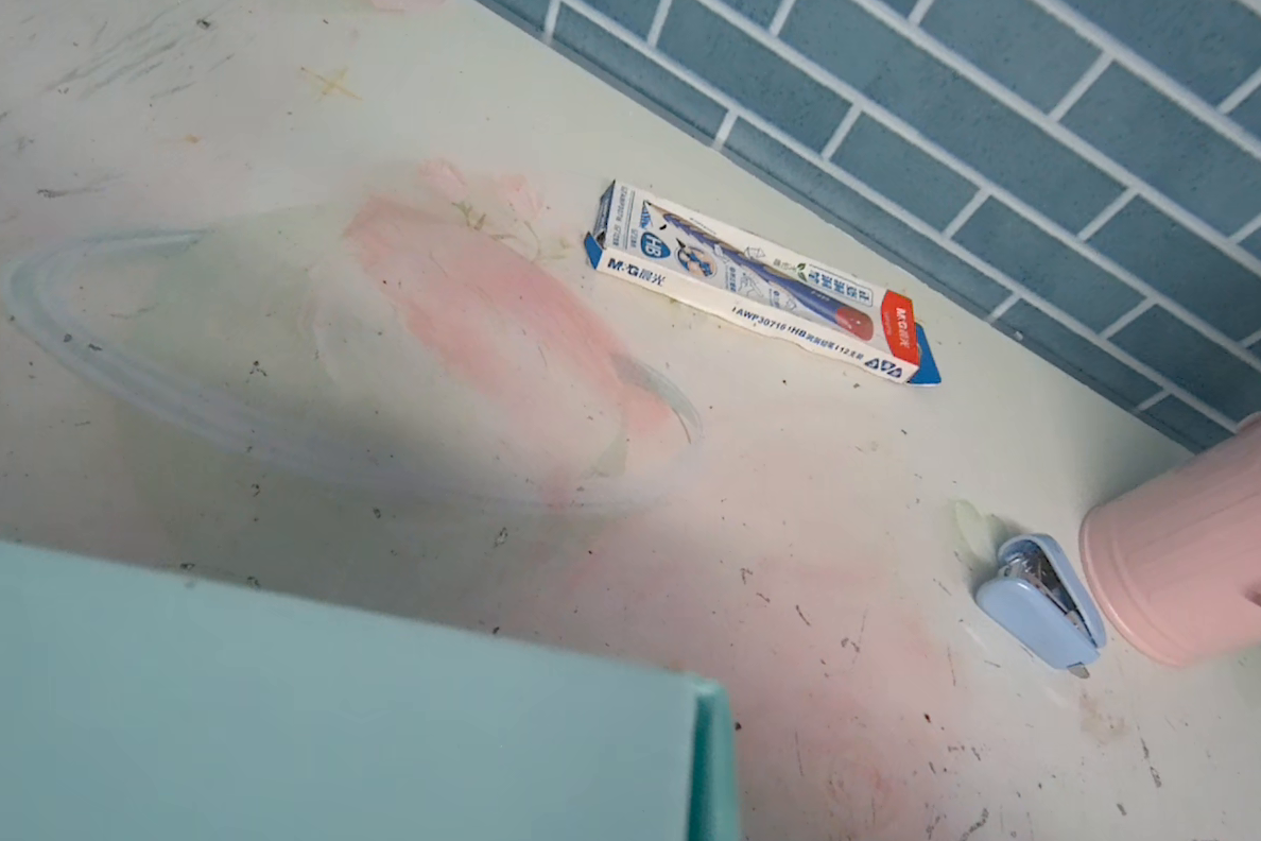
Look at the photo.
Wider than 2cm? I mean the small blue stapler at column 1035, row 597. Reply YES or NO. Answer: YES
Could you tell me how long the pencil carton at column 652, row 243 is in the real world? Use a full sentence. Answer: Measured end to end, the pencil carton at column 652, row 243 is approximately 19.6cm.
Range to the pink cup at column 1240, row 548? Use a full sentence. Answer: The range from the camera to the pink cup at column 1240, row 548 is 32.7cm.
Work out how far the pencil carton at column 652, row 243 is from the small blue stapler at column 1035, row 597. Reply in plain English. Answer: Straight-line distance, the pencil carton at column 652, row 243 to the small blue stapler at column 1035, row 597: 24.4cm.
